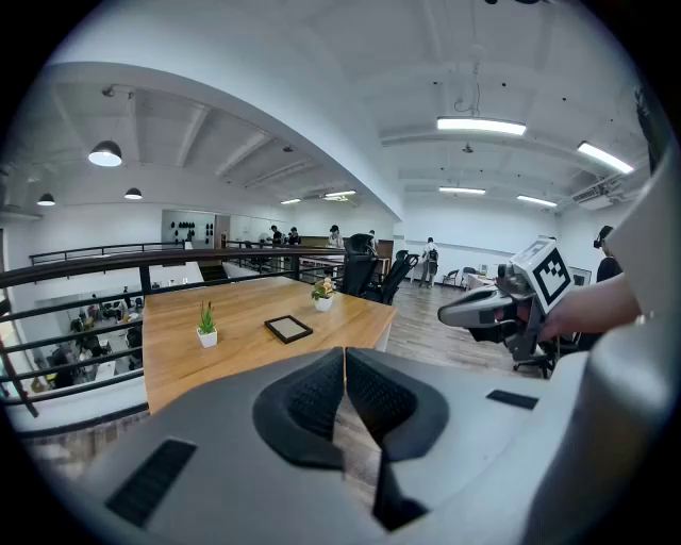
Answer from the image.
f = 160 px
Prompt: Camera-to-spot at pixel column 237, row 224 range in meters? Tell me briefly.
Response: Its depth is about 5.40 meters.

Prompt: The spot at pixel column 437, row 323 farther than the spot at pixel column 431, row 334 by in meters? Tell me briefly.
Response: It's 0.34 meters farther away.

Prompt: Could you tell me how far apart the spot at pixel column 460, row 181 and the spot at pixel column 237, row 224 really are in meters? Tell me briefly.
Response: The distance is about 7.58 meters.

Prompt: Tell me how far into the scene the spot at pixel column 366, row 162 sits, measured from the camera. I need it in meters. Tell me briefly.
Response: Somewhere near 2.49 meters.

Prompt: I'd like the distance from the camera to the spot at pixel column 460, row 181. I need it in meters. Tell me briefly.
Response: The depth is 3.61 meters.

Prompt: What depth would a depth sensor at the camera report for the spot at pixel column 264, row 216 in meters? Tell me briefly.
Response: About 5.88 meters from the camera.

